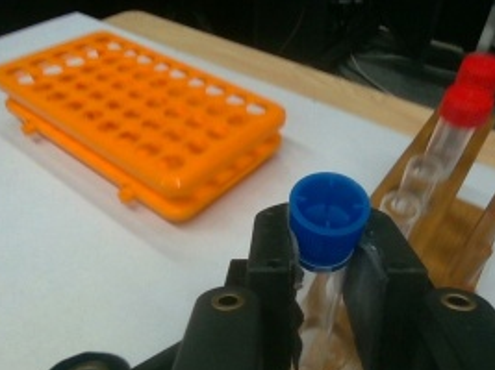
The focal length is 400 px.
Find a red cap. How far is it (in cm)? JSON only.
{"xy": [466, 104], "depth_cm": 17.0}
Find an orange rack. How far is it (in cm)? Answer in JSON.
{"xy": [169, 130], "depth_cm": 29.4}
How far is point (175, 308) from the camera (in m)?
0.245
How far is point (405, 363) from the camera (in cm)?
7.9
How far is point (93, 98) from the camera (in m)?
0.320
